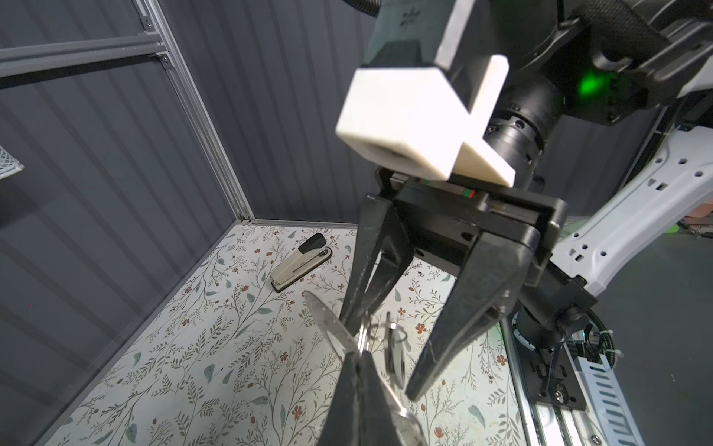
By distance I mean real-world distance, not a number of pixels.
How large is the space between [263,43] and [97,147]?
14.69 inches

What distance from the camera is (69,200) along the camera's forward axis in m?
0.439

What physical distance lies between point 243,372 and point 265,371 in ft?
0.135

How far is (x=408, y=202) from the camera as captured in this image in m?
0.140

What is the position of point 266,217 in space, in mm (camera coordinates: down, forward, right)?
(-19, 854, -309)

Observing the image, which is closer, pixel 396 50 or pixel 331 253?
pixel 396 50

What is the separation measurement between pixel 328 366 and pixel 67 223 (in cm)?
51.3

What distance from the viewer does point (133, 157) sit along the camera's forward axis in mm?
534

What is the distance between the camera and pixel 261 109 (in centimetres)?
62.7

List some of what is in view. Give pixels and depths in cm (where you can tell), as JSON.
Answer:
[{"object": "beige stapler", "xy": [301, 262], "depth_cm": 57.7}, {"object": "dark tag", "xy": [394, 355]}]

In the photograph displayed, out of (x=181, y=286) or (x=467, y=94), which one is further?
(x=181, y=286)

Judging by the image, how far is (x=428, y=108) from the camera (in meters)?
0.064

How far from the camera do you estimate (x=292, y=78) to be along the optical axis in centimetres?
56.5

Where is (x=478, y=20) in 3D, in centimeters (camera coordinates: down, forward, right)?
(-4.8, 6.3, 3.1)

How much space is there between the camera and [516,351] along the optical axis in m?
0.399

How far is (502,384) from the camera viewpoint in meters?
0.373

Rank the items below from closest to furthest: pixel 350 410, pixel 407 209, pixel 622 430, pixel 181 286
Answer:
pixel 350 410
pixel 407 209
pixel 622 430
pixel 181 286

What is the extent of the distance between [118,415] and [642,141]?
106.7cm
